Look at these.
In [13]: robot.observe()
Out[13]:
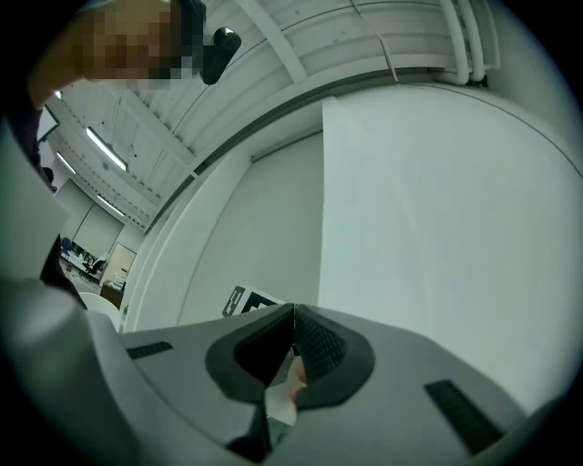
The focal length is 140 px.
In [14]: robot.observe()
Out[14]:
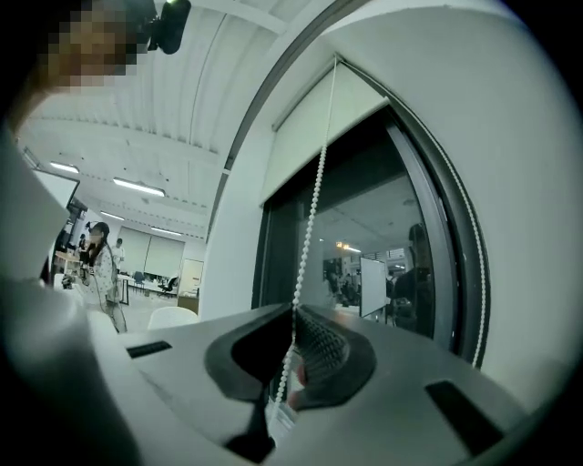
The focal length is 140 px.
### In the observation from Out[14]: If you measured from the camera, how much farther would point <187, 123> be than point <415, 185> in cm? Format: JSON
{"value_cm": 94.9}

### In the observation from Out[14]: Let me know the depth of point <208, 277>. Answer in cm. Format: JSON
{"value_cm": 56.4}

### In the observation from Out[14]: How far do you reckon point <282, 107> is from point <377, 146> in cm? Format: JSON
{"value_cm": 105.4}

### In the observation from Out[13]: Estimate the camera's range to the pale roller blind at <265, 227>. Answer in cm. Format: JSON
{"value_cm": 61.5}

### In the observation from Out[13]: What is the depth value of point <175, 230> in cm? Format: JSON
{"value_cm": 62.0}

